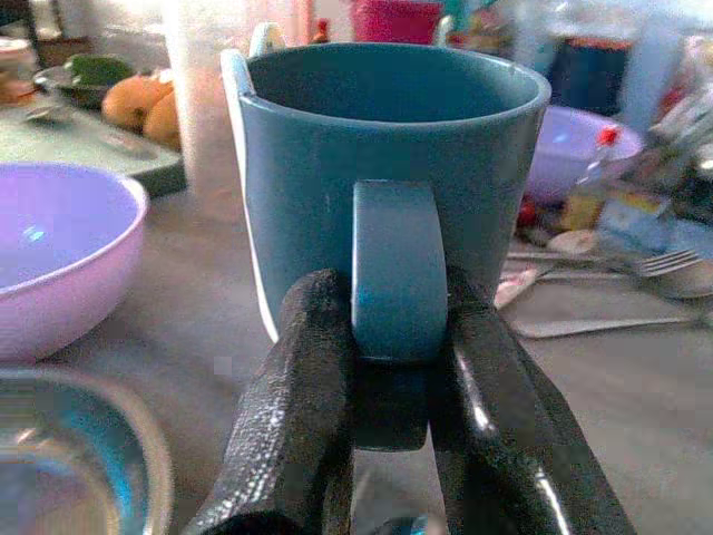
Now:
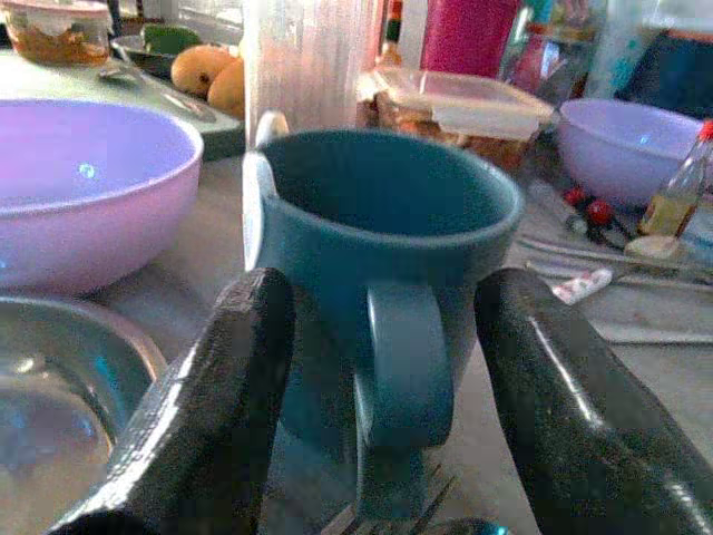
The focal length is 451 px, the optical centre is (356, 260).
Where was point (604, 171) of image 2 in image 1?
hidden
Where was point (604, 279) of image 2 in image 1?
[529, 279]
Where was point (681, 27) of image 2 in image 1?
[582, 32]
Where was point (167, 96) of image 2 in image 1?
[102, 136]
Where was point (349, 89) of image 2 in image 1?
hidden
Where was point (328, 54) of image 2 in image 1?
hidden
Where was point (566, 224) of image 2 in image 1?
hidden
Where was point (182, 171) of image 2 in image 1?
[130, 233]
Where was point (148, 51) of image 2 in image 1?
[76, 84]
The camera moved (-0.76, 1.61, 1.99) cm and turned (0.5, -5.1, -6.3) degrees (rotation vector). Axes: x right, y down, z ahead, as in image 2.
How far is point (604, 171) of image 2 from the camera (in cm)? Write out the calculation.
In image 1: hidden, so can't triangulate
Depth: about 33.0 cm
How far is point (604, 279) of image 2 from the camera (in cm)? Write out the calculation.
In image 1: (529, 279)
Lens distortion: small
With the camera's turn undone = (529, 279) rotated by (-0.5, 5.1, 6.3) degrees = (573, 306)
Shift in x = 573 - 604 = -31 px
Pixels from centre = 573 - 356 = 217 px
Depth = (focal length * move right - pixels from centre * move ahead) / shift = (451 * (-0.76) - 217 * 1.99) / (-31) = (-342.76 - 431.83) / (-31) = -774.59 / (-31) = 25.0 cm
